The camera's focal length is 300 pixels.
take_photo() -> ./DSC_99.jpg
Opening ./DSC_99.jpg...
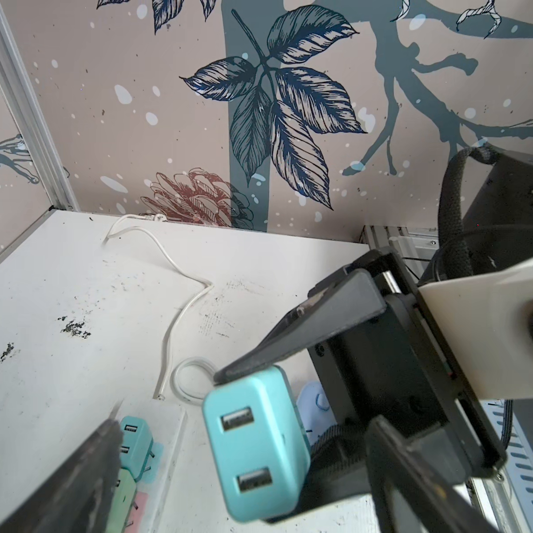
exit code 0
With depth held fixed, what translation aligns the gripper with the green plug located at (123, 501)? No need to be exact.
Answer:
Left 10 cm and down 21 cm
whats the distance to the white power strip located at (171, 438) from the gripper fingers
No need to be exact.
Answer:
~29 cm
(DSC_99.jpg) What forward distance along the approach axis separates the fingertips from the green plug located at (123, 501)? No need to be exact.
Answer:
~9 cm
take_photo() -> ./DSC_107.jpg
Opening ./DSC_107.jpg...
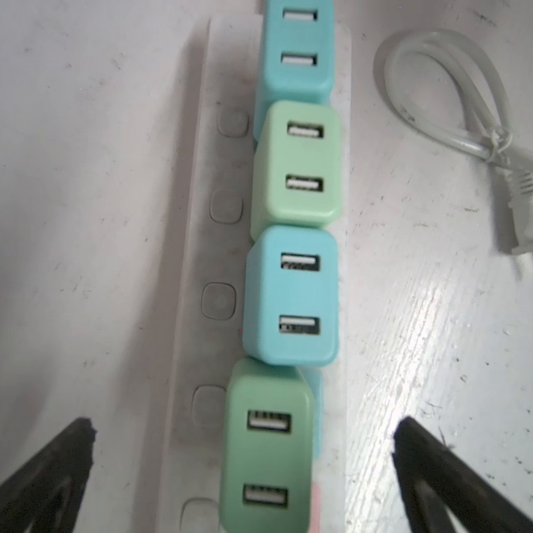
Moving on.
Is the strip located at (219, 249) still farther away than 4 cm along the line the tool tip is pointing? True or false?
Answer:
True
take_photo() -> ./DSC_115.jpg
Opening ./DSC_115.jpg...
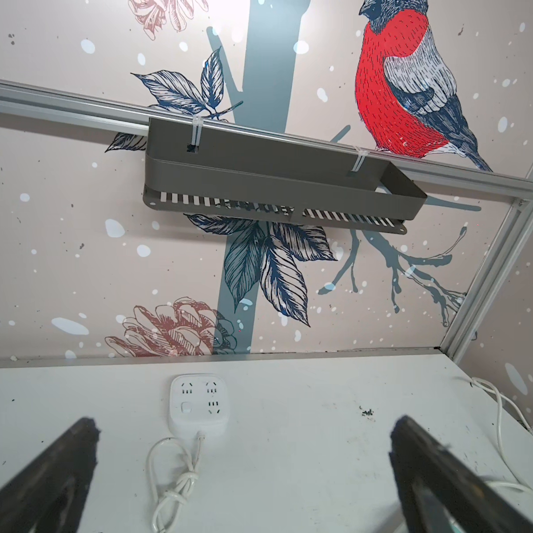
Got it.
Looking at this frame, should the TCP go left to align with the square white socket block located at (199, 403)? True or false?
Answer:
True
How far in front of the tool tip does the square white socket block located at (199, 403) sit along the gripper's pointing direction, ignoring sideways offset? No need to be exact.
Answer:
~28 cm
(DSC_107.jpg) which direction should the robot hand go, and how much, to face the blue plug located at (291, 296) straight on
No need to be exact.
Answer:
Right 2 cm and up 4 cm
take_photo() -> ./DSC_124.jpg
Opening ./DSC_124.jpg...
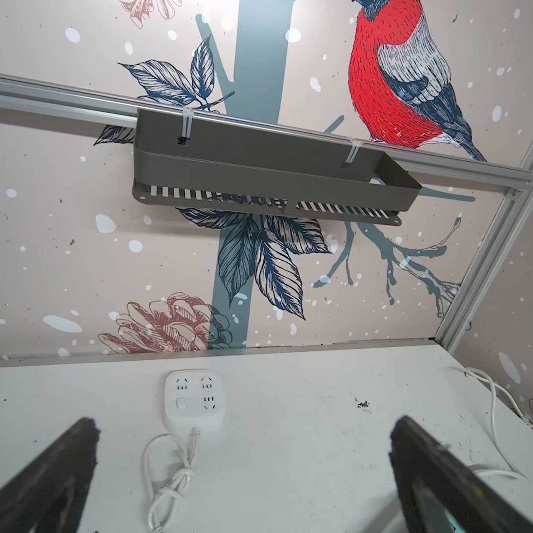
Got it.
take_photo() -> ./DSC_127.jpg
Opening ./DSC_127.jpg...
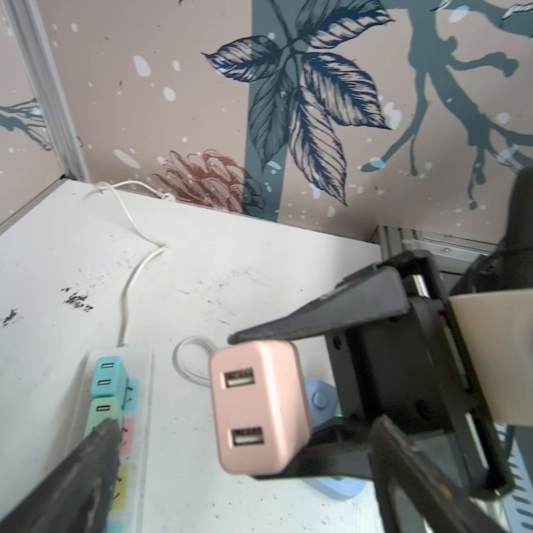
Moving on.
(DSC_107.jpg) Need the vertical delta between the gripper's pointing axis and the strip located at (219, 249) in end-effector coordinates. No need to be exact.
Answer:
Up 3 cm
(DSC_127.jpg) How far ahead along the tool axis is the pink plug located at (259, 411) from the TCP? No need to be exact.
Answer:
~1 cm
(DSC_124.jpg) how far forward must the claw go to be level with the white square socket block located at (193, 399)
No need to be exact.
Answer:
~28 cm
